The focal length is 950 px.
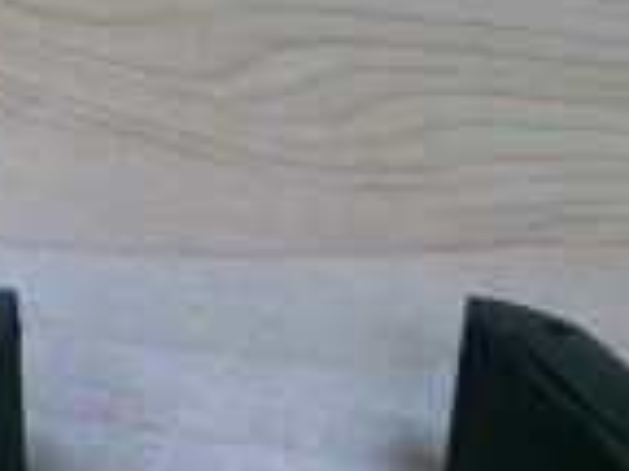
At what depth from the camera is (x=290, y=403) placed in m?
0.113

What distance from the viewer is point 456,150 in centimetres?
14.0

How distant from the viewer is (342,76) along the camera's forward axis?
5.75 inches

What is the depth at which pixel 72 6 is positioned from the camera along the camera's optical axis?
0.147m

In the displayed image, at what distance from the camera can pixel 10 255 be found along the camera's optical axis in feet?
0.392

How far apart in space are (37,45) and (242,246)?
47 millimetres

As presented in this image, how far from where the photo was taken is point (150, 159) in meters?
0.132

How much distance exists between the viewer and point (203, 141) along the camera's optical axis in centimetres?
13.5

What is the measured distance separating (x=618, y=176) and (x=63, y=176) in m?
0.077

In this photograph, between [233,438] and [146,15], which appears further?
[146,15]

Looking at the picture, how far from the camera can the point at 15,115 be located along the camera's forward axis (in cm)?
13.3

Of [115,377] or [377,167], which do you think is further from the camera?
[377,167]

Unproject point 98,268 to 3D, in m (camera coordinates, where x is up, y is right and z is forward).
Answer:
(-0.004, -0.028, 0.120)

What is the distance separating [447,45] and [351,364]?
5.8cm

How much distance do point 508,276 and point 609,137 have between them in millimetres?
31

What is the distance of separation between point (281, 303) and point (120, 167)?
0.030m

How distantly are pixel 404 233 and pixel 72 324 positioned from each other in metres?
0.046

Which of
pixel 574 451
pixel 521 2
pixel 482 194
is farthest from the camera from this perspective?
pixel 521 2

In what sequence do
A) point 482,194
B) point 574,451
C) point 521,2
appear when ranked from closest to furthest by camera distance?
1. point 574,451
2. point 482,194
3. point 521,2

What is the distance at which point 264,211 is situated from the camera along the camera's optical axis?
5.09 inches

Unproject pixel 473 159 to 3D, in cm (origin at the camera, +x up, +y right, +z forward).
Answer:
(1.0, 2.2, 14.0)

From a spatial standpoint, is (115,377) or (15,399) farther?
(115,377)

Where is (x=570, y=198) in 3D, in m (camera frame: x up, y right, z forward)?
(0.005, 0.034, 0.138)
